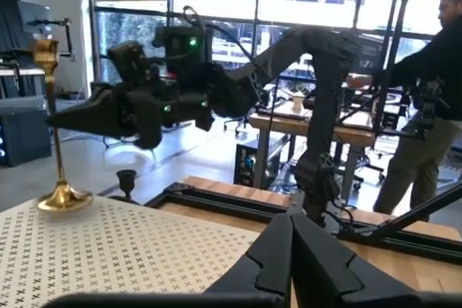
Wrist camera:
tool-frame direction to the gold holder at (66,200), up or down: down
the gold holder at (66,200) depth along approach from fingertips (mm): 288
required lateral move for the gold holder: left
